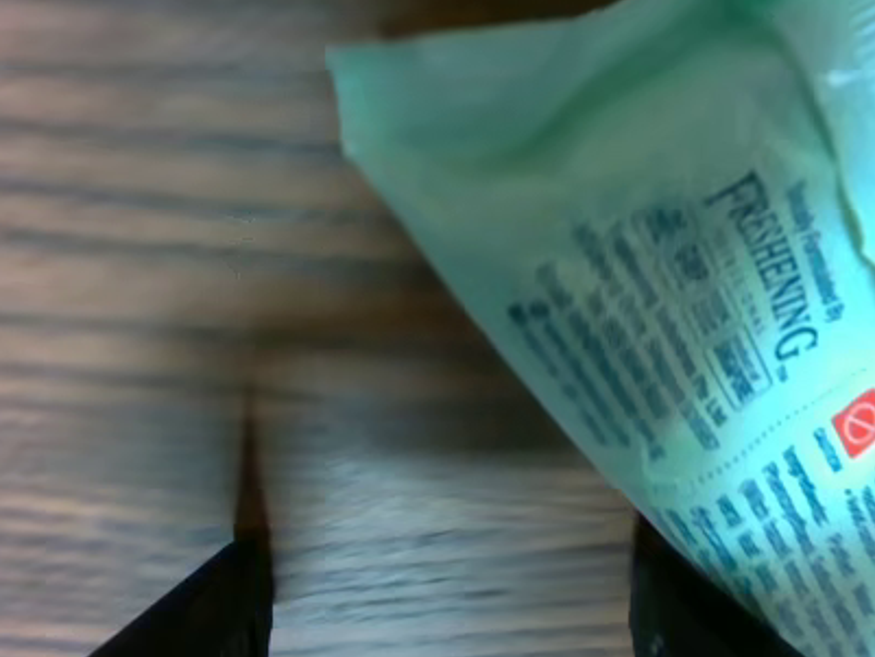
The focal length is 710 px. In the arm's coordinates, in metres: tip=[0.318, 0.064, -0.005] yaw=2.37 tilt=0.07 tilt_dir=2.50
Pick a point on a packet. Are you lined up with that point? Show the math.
Packet: at (766, 190)
Where the gripper would land: (455, 566)
Gap right in the picture: about 0.030 m
Gap up in the picture: about 0.053 m
Picture right, in the arm's axes = (cos(yaw), sin(yaw)) = (cos(2.37), sin(2.37)) = (-0.717, 0.697)
Picture up, in the arm's axes = (-sin(yaw), cos(yaw)) = (-0.697, -0.717)
Move = gap right * picture right + gap up * picture up = 0.030 * (-0.717, 0.697) + 0.053 * (-0.697, -0.717) = (-0.058, -0.017) m
New position = tip + move = (0.318, 0.064) + (-0.058, -0.017) = (0.260, 0.047) m
Distance to move = sqrt((-0.058)^2 + (-0.017)^2) = 0.060 m
Lined up (within 0.02 m)? 0.060 >= 0.02, so no
